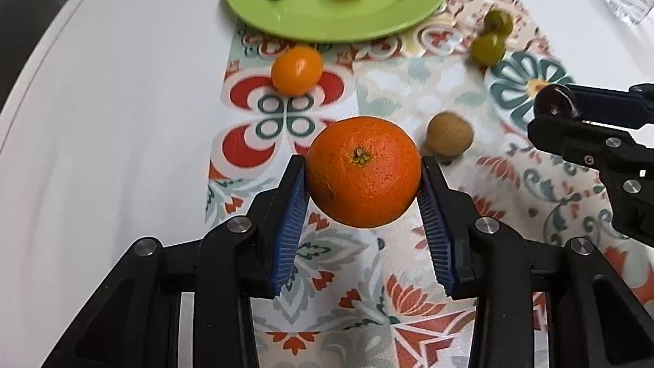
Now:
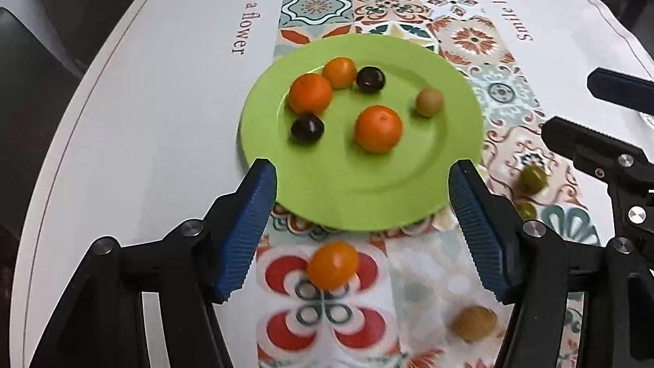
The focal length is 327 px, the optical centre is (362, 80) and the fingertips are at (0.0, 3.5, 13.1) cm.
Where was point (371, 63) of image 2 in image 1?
out of view
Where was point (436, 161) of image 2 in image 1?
[403, 1]
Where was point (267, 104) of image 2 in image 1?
out of view
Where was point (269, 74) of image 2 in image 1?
out of view
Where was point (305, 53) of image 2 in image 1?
out of view
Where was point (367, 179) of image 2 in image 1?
[336, 14]
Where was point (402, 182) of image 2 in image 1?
[369, 13]
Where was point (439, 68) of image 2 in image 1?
out of view
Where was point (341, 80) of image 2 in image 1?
out of view
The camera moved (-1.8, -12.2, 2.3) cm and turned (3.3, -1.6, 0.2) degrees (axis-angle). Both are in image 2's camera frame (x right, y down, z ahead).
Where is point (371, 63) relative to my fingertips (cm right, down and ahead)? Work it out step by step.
Same point in image 1: out of view, so can't triangulate
Depth ~ 35.1 cm
Right of the camera = (x - centre x) * depth / focal length = (371 - 362) * 35.1 / 327 = 1.0 cm
Down from the camera = (y - centre y) * depth / focal length = (63 - 80) * 35.1 / 327 = -1.8 cm
From the fingertips = (right, down, depth) - fingertips = (1.0, -1.8, 35.1) - (0.0, 3.5, 13.1) = (1.0, -5.3, 22.0) cm
Would the fingertips close on that exact spot? no
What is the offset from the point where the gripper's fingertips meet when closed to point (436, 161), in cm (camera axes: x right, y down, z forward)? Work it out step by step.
Same point in image 1: (403, 1)
Lens distortion: small
With the camera's turn undone = (403, 1) rotated by (-3.3, 1.6, -0.2) degrees = (412, 20)
Disparity in y = 20 - 161 = -141 px
Pixels from centre = 20 - 80 = -60 px
Depth = (focal length * move down - pixels from centre * move ahead) / disparity = (327 * (-12.2) - (-60) * 2.3) / (-141) = (-3989.4 - (-138)) / (-141) = -3851.4 / (-141) = 27.3 cm
Right of the camera ~ 6.4 cm
Down from the camera ~ 7.0 cm
From the fingertips = (right, down, depth) - fingertips = (6.4, 7.0, 27.3) - (0.0, 3.5, 13.1) = (6.4, 3.5, 14.2) cm
Would the fingertips close on that exact spot? no
